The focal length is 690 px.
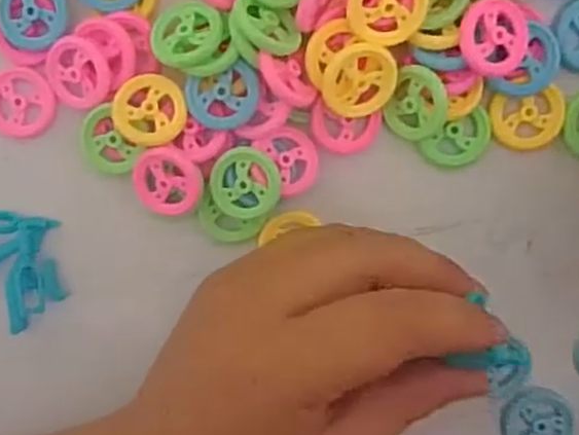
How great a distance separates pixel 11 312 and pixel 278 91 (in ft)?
0.480

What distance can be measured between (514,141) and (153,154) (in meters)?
0.149

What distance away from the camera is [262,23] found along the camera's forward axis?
0.272 metres

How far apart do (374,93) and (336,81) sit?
0.017 m

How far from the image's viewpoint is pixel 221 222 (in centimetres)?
29.8

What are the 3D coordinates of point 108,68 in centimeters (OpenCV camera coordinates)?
(-7.4, -6.1, 28.0)

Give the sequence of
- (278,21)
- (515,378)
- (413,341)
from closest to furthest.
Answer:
(413,341) < (278,21) < (515,378)

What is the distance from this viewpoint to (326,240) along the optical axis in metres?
0.226

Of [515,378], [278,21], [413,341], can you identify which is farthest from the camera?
[515,378]

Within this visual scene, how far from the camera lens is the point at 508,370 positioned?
1.017ft

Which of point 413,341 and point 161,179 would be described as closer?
point 413,341

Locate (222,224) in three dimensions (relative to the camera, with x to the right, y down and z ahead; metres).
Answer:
(-0.029, 0.003, 0.298)

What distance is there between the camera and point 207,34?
0.272 metres

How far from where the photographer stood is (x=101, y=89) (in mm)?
281

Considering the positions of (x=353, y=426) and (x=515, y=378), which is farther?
(x=515, y=378)

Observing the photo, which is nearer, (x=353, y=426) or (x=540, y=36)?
(x=353, y=426)

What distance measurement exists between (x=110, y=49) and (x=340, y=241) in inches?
5.09

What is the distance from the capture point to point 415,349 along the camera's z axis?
0.204 meters

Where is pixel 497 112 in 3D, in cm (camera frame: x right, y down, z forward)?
(8.5, -4.3, 29.9)

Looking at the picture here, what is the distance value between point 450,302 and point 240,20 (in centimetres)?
13.5

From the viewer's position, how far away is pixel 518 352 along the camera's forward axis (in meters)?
0.310

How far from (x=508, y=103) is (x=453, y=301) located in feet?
0.398

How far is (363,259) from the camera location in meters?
0.221
